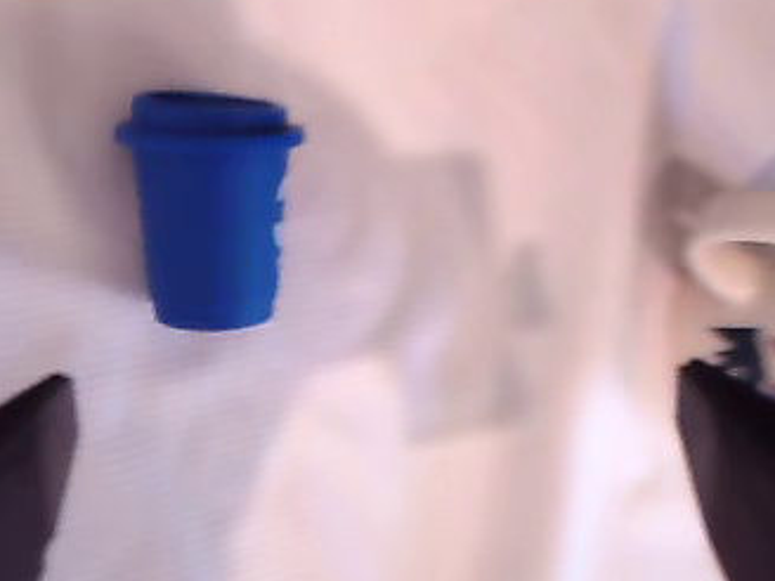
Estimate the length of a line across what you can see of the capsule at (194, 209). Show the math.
Real span ≈ 2.9 cm
Endpoints: (138, 200), (282, 224)
Span in the image = √((282 - 138)² + (224 - 200)²) = 146 px
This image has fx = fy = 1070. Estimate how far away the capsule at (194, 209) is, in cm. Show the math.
Distance from the camera = focal length × real span / span in the image = 1070 × 2.9 / 146 = 21.3 cm
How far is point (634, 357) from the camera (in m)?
0.282
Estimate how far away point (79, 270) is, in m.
0.210
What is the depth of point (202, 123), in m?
0.204
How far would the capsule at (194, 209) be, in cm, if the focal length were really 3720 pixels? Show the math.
Distance from the camera = focal length × real span / span in the image = 3720 × 2.9 / 146 = 73.9 cm
